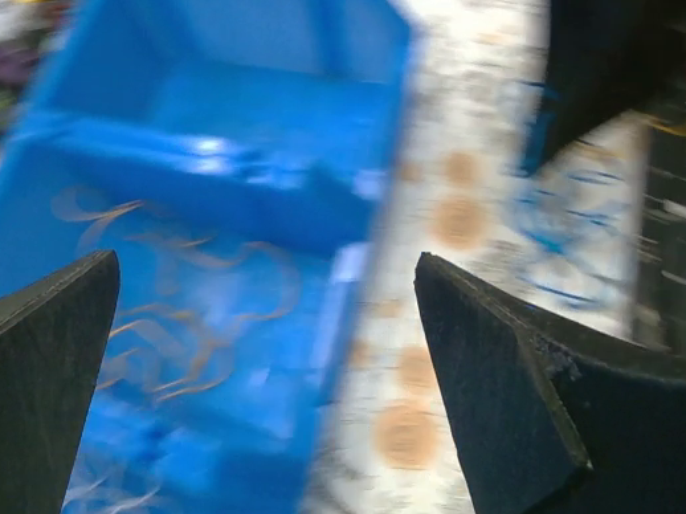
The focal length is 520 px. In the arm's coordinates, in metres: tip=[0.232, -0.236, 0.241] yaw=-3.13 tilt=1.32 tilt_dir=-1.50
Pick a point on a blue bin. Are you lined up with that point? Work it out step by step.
Blue bin: at (221, 171)
Where the gripper would land if it went straight down: (334, 357)
Error right in the image ~ -0.053 m
Error up in the image ~ 0.095 m
Image right, in the arm's axes = (cos(yaw), sin(yaw)) = (cos(-3.13), sin(-3.13)) = (-1.000, -0.012)
Image up, in the arm's axes = (-sin(yaw), cos(yaw)) = (0.012, -1.000)
Move = error right * image right + error up * image up = -0.053 * (-1.000, -0.012) + 0.095 * (0.012, -1.000) = (0.054, -0.094) m
New position = tip + move = (0.232, -0.236) + (0.054, -0.094) = (0.286, -0.330) m
Distance to move = sqrt(0.054**2 + (-0.094)**2) = 0.108 m
Lined up (within 0.02 m)? 0.108 >= 0.02, so no
